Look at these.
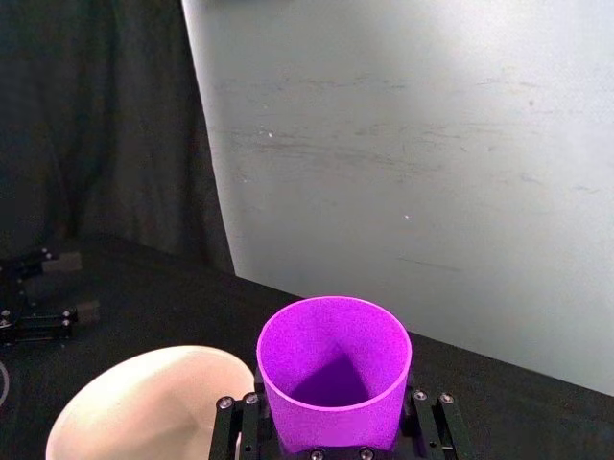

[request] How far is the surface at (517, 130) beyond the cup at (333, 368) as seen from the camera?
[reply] 419 mm
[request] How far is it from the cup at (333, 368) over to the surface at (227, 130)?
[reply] 830 mm
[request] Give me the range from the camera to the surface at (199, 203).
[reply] 872 mm
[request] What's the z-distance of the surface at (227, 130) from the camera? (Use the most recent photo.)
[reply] 908 mm
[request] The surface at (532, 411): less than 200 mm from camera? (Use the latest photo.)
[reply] no
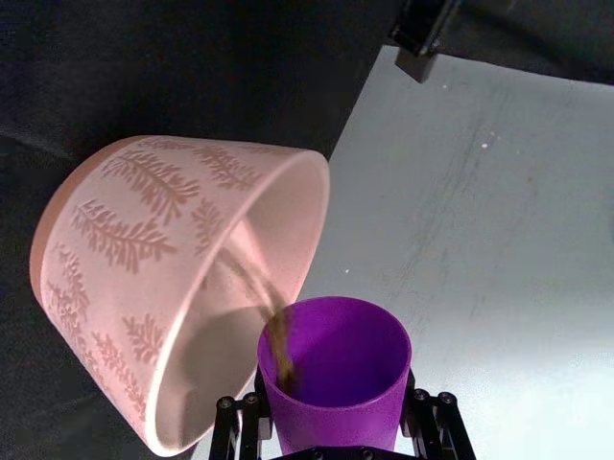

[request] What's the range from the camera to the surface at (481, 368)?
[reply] 656 mm
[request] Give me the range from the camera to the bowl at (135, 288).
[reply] 109 mm
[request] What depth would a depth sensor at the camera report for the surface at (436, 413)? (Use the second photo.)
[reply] 133 mm
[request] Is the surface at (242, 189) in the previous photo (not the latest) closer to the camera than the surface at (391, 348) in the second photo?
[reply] no
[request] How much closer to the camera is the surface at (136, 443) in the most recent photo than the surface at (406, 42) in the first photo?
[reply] 329 mm
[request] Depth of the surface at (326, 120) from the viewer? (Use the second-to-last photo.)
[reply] 754 mm
